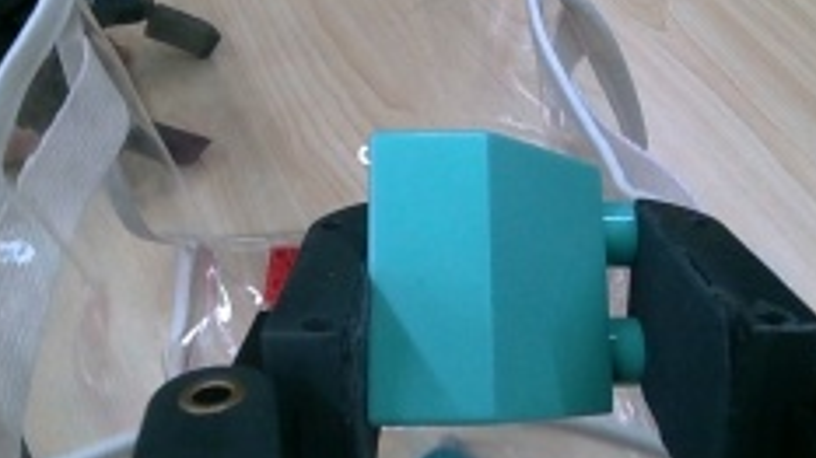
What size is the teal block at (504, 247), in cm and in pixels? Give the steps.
Real span ≈ 3.2 cm
Edges: (504, 138), (504, 421)
Apparent span = 421 - 138 = 283 px
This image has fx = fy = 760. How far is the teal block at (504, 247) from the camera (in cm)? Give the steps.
Distance from the camera = focal length · real span / apparent span = 760 · 3.2 / 283 = 8.6 cm
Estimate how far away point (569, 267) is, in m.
0.094
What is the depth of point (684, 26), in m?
0.463
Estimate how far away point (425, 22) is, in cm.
47.9
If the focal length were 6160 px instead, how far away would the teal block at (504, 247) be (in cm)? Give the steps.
Distance from the camera = focal length · real span / apparent span = 6160 · 3.2 / 283 = 69.7 cm
